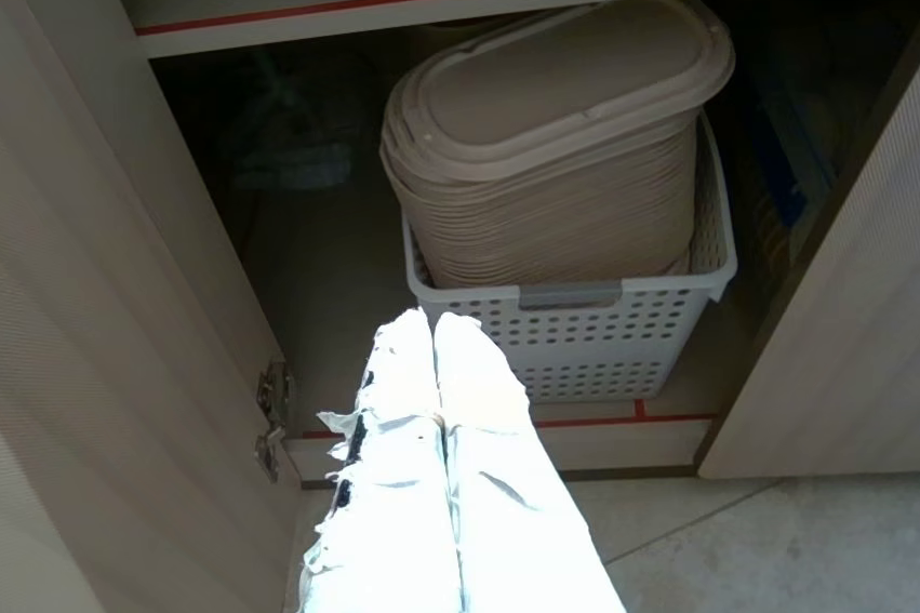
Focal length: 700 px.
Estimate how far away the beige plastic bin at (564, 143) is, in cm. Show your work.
Actual size ≈ 22.8 cm
Edge pixels: (383, 159), (694, 132)
Size in the image = √((694 - 383)² + (159 - 132)²) = 312 px
Distance = focal length · actual size / size in the image = 700 · 22.8 / 312 = 51.2 cm
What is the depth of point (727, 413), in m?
0.583
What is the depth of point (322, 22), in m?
0.426
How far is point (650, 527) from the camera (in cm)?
72.4
